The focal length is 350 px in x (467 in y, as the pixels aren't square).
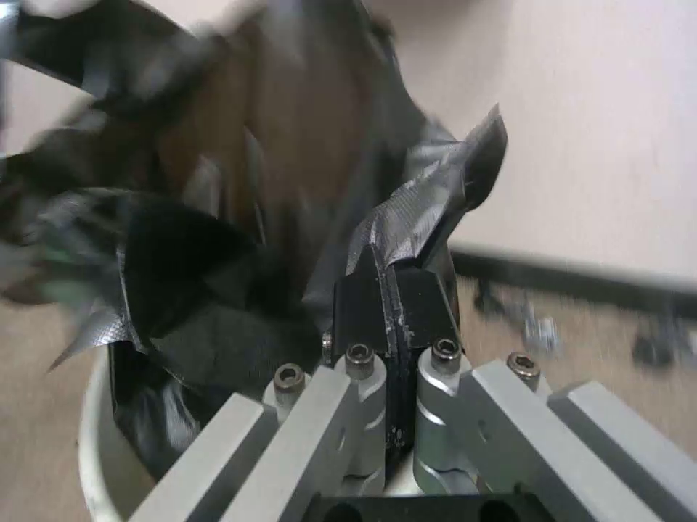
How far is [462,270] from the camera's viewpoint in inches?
24.22
